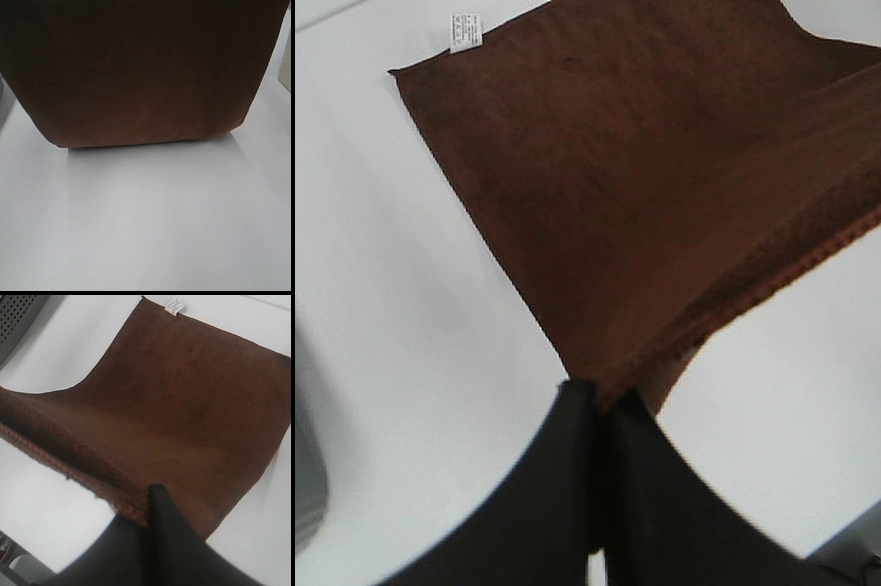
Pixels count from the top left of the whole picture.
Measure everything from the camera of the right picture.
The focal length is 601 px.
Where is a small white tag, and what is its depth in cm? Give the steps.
Position in the image: (462, 32)
Edge pixels: (450, 33), (482, 33)
Span in pixels = 482 - 450 = 32 px
True span ~ 2.7 cm
Distance from the camera = focal length * true span / span in pixels = 601 * 2.7 / 32 = 50.7 cm
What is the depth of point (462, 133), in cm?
49.3
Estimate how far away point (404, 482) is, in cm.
42.9
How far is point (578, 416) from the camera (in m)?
0.099
